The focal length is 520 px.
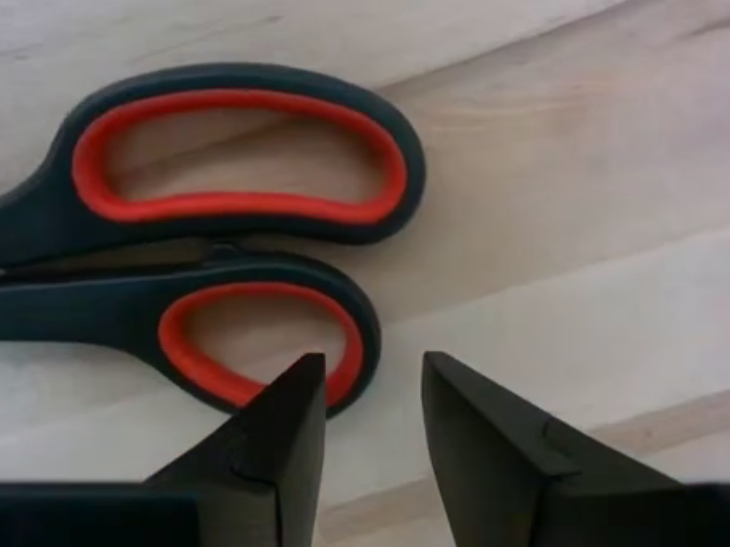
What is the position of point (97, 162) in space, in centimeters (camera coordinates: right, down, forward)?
(-5.7, -2.4, 10.7)

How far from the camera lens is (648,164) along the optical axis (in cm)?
12.7

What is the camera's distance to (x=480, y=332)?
0.433 feet

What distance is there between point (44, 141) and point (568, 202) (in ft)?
0.390

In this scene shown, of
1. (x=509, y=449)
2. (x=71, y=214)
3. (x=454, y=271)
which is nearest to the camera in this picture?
(x=509, y=449)

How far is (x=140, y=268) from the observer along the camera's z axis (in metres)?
0.112

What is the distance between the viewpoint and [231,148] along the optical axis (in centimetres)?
11.2

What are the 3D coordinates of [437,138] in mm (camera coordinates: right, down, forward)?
(16, -30, 118)

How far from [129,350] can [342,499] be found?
6.9 cm

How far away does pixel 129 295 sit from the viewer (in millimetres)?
108

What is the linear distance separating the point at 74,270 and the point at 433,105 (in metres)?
0.088

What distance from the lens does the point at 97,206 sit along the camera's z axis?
0.106 meters

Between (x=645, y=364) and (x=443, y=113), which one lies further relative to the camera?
(x=645, y=364)

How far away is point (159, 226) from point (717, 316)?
5.57 inches

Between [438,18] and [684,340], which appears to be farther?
[684,340]

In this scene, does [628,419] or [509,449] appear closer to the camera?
[509,449]

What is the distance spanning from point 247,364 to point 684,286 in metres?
0.112

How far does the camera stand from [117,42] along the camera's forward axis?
0.103 metres

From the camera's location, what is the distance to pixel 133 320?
10.9 cm

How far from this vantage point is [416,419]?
0.136 metres

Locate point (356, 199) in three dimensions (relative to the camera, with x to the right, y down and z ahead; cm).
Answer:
(-0.2, -1.7, 11.9)

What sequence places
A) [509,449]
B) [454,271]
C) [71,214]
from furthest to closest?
[454,271], [71,214], [509,449]

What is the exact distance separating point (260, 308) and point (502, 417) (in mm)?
65
